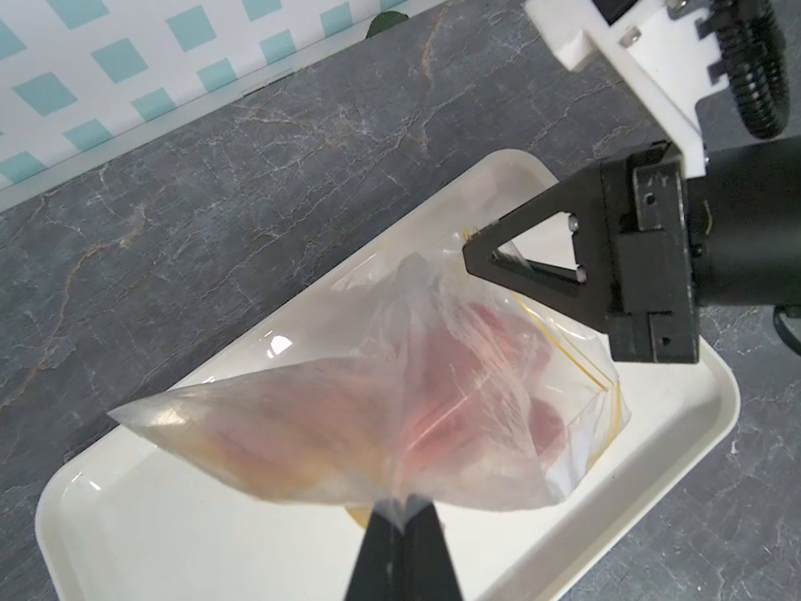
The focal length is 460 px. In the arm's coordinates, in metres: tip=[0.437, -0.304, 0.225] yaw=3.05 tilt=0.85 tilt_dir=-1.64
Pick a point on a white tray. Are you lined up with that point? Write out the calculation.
White tray: at (201, 580)
Where the gripper would land if lowered vertically: (409, 487)
Gap right in the image ≈ -0.126 m
Gap up in the image ≈ -0.048 m
Image right, in the arm's axes = (cos(yaw), sin(yaw)) = (cos(3.05), sin(3.05)) = (-0.996, 0.091)
Image up, in the arm's axes = (-sin(yaw), cos(yaw)) = (-0.091, -0.996)
Move = gap right * image right + gap up * image up = -0.126 * (-0.996, 0.091) + (-0.048) * (-0.091, -0.996) = (0.130, 0.036) m
New position = tip + move = (0.437, -0.304) + (0.130, 0.036) = (0.567, -0.268) m
Distance to move = sqrt(0.130^2 + 0.036^2) = 0.135 m
Lined up (within 0.02 m)? 0.135 >= 0.02, so no
